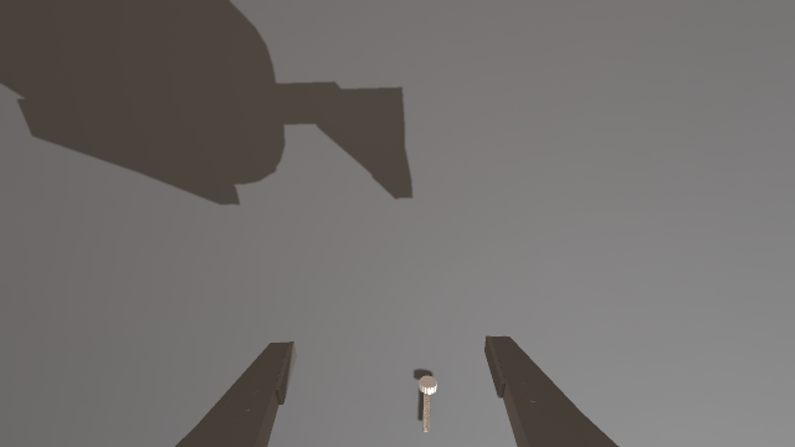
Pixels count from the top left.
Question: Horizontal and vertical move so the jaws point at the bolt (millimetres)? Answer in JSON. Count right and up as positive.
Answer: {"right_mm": 19, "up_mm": -72}

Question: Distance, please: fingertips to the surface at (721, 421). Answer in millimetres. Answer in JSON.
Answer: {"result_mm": 231}

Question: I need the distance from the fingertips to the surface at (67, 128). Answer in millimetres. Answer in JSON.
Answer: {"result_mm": 161}

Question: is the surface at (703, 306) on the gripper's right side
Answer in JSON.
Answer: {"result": true}

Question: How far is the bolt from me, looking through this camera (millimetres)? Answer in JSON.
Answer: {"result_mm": 202}

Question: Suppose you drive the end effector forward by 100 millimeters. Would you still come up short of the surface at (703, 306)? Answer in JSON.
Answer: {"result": false}

